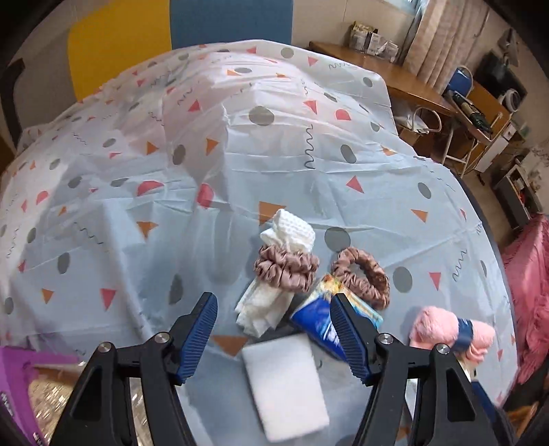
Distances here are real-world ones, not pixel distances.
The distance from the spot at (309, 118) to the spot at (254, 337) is 271 mm.
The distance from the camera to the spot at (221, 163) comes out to 199 mm.
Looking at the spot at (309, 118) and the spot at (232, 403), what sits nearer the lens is the spot at (232, 403).
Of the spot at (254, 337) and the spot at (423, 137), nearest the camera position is the spot at (254, 337).
